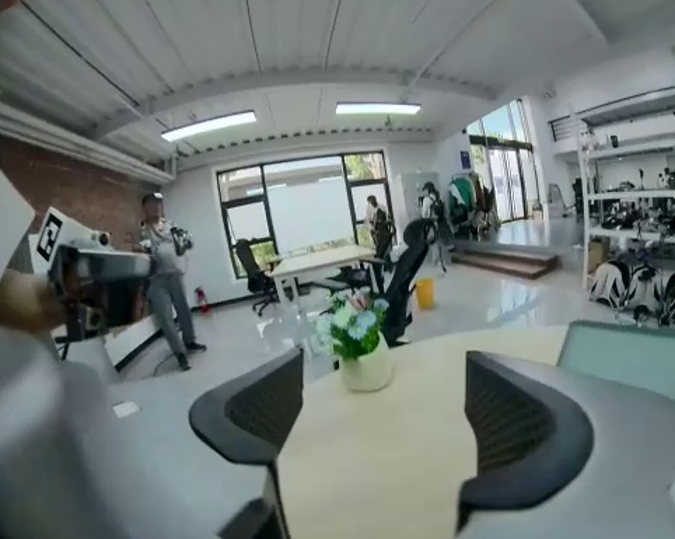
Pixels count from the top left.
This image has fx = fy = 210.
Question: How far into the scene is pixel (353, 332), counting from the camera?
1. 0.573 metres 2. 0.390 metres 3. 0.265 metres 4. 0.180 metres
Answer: 2

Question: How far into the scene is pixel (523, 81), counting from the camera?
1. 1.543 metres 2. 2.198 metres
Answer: 1

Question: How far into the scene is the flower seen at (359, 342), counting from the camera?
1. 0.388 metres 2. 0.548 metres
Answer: 1

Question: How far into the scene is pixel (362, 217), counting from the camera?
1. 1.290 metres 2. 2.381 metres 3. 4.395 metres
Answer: 3

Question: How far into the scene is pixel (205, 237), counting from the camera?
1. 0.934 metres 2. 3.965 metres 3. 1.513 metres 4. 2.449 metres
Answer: 2

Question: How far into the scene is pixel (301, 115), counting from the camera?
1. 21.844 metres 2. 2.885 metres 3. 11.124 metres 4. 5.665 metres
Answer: 2

